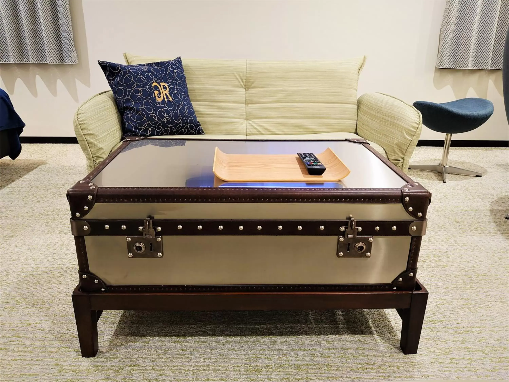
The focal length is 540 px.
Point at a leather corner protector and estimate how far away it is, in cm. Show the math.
Position in the image: (82, 198)
Edges: (74, 218), (87, 182)
Size in pixels = √((87 - 74)² + (218 - 182)²) = 38 px
Real size ≈ 10.1 cm
Depth = focal length × real size / size in pixels = 540 × 10.1 / 38 = 143.5 cm
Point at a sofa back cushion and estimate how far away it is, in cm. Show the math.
Position in the image: (212, 91)
Edges: (124, 53), (245, 116)
Size in pixels = √((245 - 124)² + (116 - 53)²) = 136 px
Real size ≈ 62.1 cm
Depth = focal length × real size / size in pixels = 540 × 62.1 / 136 = 246.6 cm
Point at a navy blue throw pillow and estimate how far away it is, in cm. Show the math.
Position in the image: (152, 99)
Edges: (97, 61), (203, 133)
Size in pixels = √((203 - 97)² + (133 - 61)²) = 128 px
Real size ≈ 54.5 cm
Depth = focal length × real size / size in pixels = 540 × 54.5 / 128 = 229.9 cm
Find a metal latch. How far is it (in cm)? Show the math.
Position in the image: (354, 242)
Edges: (349, 216), (361, 256)
Size in pixels = √((361 - 349)² + (256 - 216)²) = 42 px
Real size ≈ 11.4 cm
Depth = focal length × real size / size in pixels = 540 × 11.4 / 42 = 146.6 cm
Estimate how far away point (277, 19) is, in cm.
318.7
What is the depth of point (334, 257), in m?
1.483
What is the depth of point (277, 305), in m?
1.521
